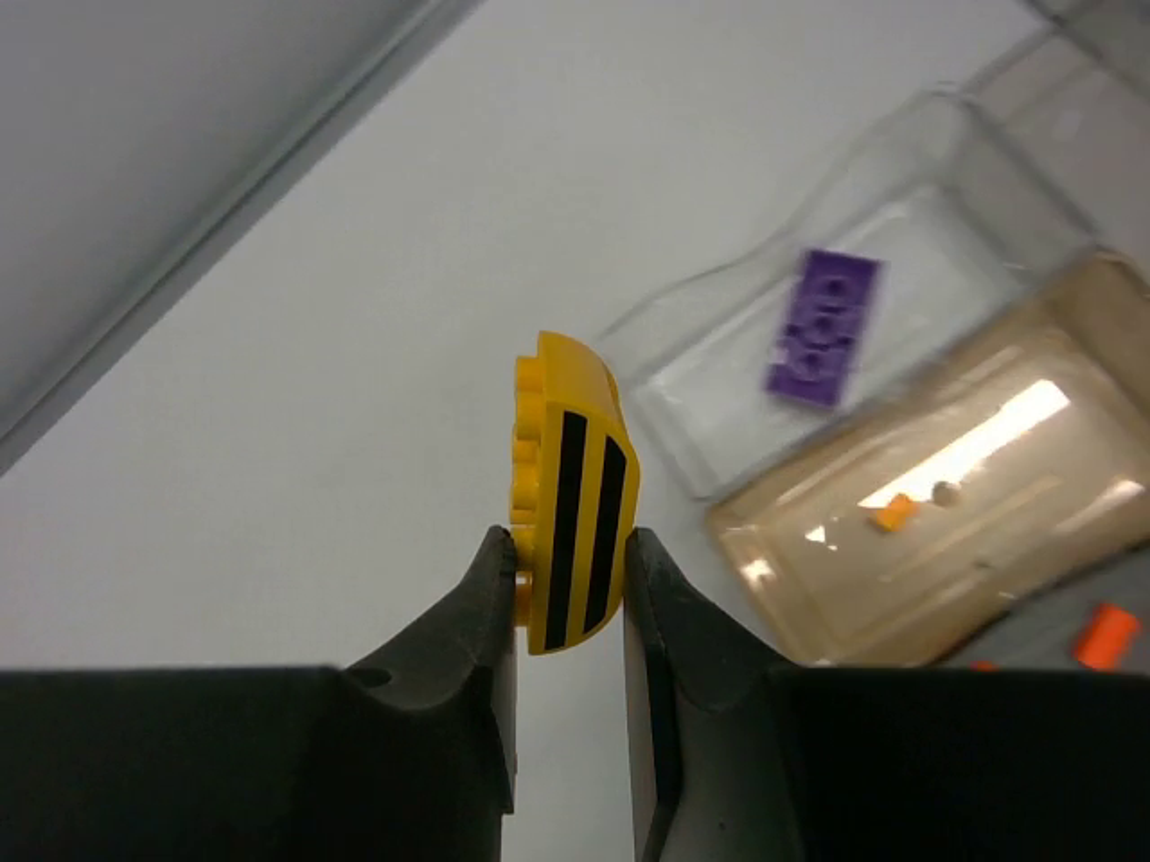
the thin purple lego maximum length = 6.2 cm.
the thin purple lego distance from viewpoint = 28.7 cm.
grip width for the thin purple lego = 2.9 cm.
